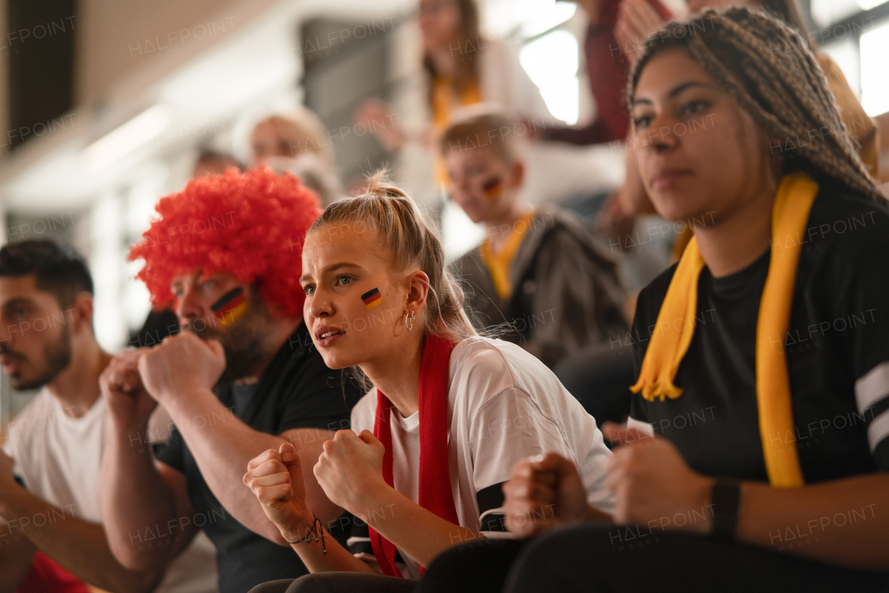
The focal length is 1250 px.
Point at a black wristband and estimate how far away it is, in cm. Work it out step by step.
Location: (724, 507)
Edge pixels: (723, 539), (727, 478)
Size in the image = sqrt((727 - 723)**2 + (539 - 478)**2) = 61 px
Actual size ~ 7.2 cm
Depth = focal length * actual size / size in the image = 1250 * 7.2 / 61 = 147.5 cm
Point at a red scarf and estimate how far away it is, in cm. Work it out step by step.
Location: (428, 444)
Edge pixels: (399, 576), (435, 336)
Size in the image = sqrt((435 - 399)**2 + (576 - 336)**2) = 243 px
Actual size ~ 35.0 cm
Depth = focal length * actual size / size in the image = 1250 * 35.0 / 243 = 180.0 cm
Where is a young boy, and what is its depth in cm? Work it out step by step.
Location: (526, 249)
Edge pixels: (454, 119), (580, 346)
Size in the image = sqrt((580 - 454)**2 + (346 - 119)**2) = 260 px
Actual size ~ 59.4 cm
Depth = focal length * actual size / size in the image = 1250 * 59.4 / 260 = 285.6 cm
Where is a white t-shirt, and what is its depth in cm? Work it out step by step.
Location: (494, 433)
Edge pixels: (358, 433), (594, 419)
Size in the image = sqrt((594 - 358)**2 + (433 - 419)**2) = 236 px
Actual size ~ 33.7 cm
Depth = focal length * actual size / size in the image = 1250 * 33.7 / 236 = 178.5 cm
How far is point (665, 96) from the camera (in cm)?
177.6
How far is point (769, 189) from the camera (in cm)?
172.8
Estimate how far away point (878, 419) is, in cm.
152.7
